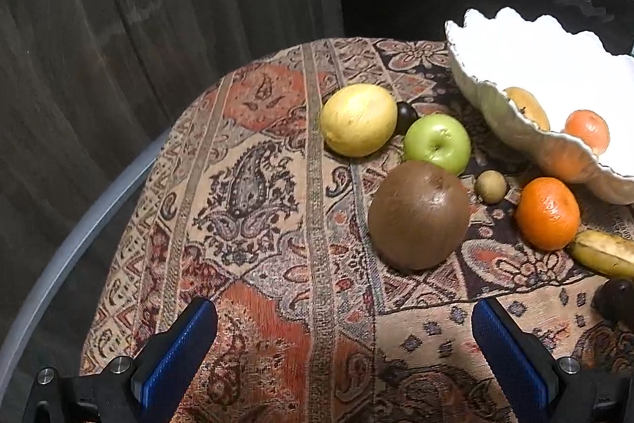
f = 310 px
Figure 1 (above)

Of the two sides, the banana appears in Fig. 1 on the right.
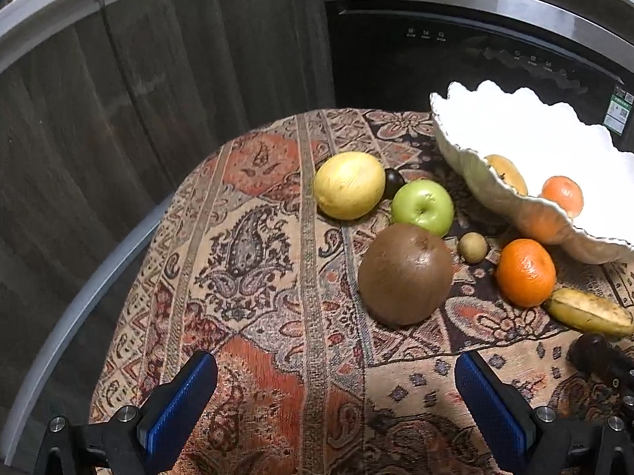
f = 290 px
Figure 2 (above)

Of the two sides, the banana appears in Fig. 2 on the right.
